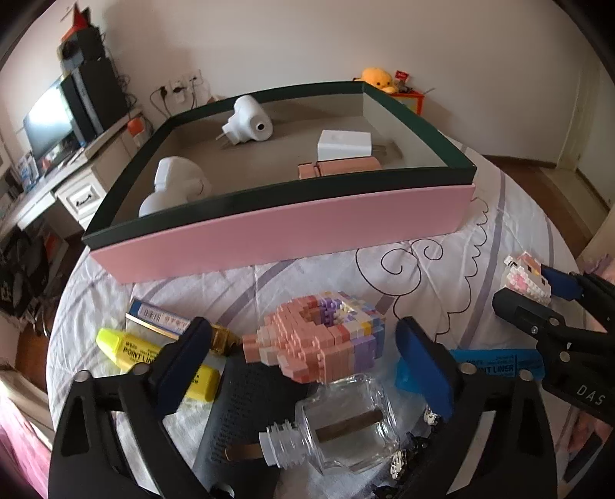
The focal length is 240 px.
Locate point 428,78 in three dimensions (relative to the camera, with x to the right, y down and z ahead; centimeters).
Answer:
(71.6, -98.4, 92.0)

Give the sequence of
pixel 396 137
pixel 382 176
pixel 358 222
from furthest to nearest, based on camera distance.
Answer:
pixel 396 137 > pixel 358 222 > pixel 382 176

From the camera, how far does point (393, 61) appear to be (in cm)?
86.0

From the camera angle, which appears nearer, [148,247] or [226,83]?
[148,247]

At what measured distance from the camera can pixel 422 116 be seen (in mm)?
1117

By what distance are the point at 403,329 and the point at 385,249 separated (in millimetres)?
68

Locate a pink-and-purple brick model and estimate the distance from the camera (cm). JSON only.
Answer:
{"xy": [318, 338], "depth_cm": 8.3}

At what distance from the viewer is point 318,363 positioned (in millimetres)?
81

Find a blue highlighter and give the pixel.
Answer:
[495,365]

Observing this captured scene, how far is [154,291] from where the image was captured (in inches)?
5.90

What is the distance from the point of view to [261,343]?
0.093 m

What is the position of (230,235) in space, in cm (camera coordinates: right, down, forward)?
(-4.1, -1.0, 13.2)

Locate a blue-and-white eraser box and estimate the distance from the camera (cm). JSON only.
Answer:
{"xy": [154, 312], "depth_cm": 12.1}

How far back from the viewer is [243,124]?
9.14 inches

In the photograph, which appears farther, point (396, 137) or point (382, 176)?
point (396, 137)

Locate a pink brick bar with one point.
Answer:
[338, 169]

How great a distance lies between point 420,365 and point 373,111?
0.925 feet

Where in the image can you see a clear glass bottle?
(338, 426)

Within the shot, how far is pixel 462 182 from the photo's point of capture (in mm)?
118

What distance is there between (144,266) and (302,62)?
1167mm

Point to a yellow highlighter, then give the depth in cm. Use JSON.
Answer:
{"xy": [127, 350], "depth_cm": 11.0}

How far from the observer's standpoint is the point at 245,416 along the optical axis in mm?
89

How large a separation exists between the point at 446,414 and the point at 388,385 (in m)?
0.051
